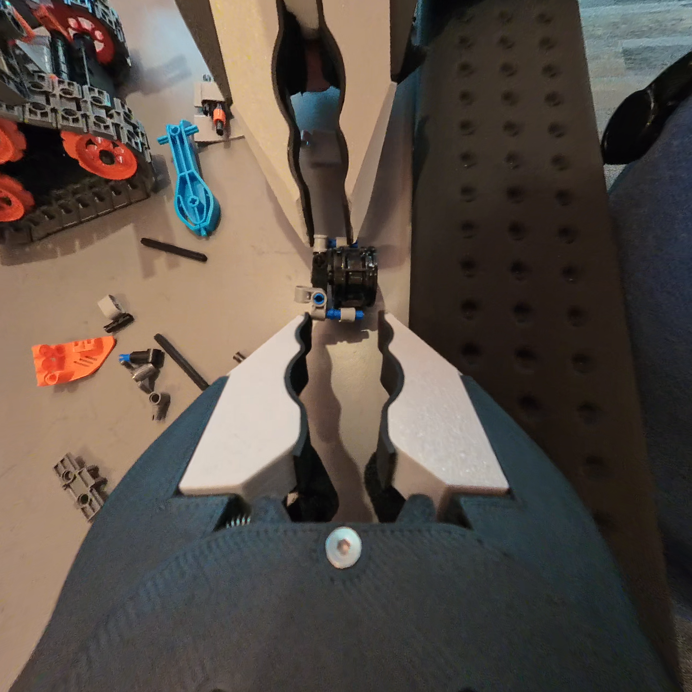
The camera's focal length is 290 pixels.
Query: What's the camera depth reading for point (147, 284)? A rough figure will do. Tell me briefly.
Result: Maybe 18 cm.
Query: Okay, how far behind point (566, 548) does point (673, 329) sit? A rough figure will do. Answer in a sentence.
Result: It's 6 cm farther away.
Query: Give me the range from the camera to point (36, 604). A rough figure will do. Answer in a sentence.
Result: I'd say 15 cm.
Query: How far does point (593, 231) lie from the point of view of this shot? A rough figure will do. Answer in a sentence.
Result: That's 14 cm.
